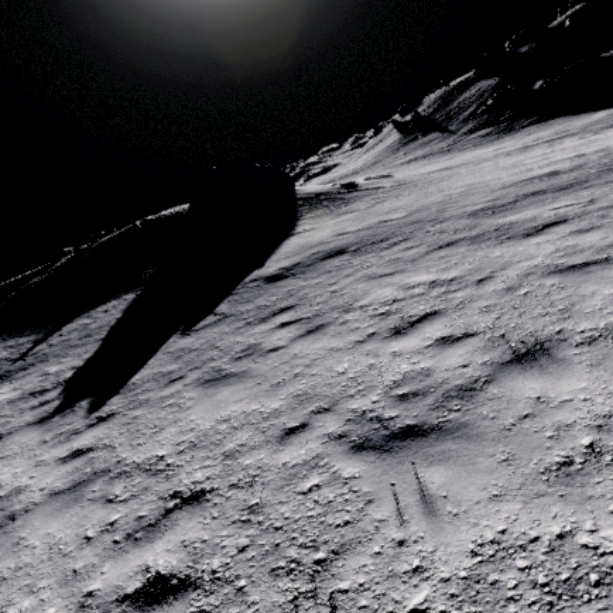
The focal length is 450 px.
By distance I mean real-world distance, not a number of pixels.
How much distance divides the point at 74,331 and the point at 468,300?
48.6 feet

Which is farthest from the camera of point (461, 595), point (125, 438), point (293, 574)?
point (125, 438)

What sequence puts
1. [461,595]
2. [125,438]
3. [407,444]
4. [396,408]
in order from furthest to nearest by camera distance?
1. [125,438]
2. [396,408]
3. [407,444]
4. [461,595]

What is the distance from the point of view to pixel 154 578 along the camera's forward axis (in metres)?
3.92

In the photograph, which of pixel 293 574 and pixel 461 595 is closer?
pixel 461 595

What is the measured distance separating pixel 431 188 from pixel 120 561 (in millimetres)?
19139

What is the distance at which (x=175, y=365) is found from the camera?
9542 millimetres

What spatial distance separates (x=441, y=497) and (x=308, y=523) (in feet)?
3.70

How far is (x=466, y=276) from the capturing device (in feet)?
25.3

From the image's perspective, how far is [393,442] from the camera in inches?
169

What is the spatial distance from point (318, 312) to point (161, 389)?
3.23 m

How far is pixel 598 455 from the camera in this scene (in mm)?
3162

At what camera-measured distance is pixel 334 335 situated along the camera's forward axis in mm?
7541

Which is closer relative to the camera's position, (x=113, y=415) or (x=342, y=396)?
(x=342, y=396)

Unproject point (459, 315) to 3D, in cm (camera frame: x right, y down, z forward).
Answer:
(223, 14, 634)

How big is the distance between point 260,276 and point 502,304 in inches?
365

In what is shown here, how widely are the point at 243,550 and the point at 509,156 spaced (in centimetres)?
2829

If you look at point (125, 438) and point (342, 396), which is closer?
point (342, 396)

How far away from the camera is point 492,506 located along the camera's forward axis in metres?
3.15

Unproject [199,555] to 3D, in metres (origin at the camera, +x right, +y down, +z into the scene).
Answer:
(-0.89, 2.14, 3.94)

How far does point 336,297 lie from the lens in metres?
9.53

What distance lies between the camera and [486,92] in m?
60.2

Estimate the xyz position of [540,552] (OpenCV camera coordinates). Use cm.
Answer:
(146, 154, 268)
